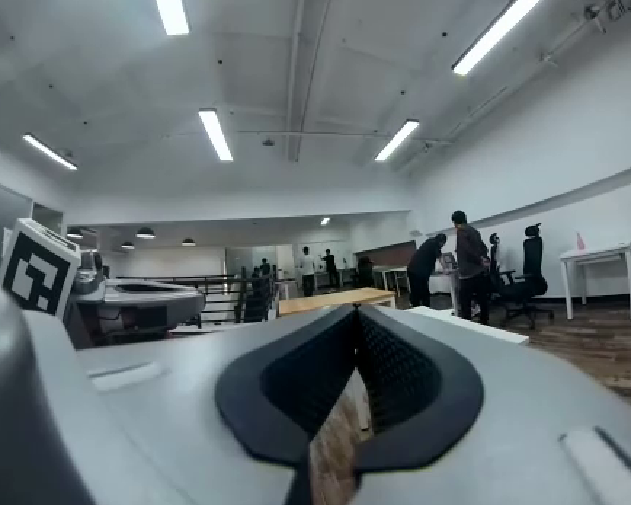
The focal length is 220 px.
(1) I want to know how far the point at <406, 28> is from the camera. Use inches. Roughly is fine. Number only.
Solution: 51
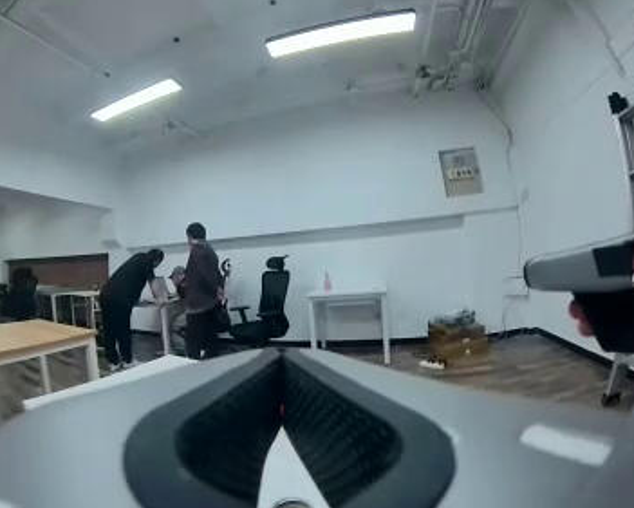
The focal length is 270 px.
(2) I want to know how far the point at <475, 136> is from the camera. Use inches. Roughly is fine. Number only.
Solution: 107
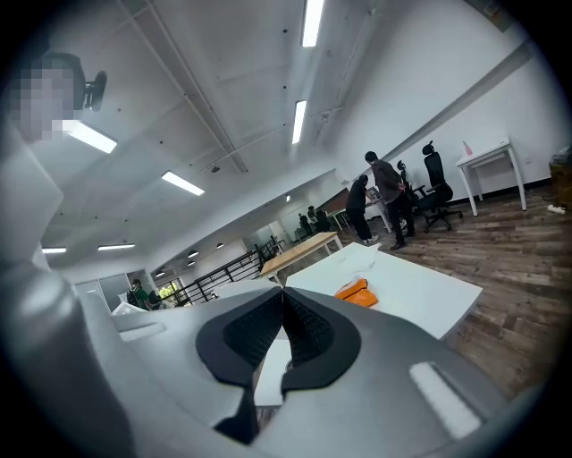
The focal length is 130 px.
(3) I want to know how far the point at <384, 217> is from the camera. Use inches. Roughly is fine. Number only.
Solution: 85
